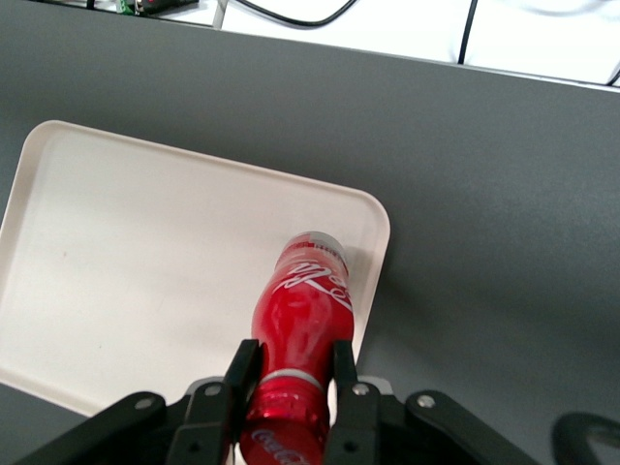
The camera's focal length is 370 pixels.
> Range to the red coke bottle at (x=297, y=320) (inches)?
Approximately 5.7 inches.
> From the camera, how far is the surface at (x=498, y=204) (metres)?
Approximately 0.311 metres.
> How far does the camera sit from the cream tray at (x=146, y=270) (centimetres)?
Approximately 35.4 centimetres.
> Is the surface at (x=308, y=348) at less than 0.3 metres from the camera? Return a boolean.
True
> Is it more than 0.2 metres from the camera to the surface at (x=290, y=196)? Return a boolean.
True
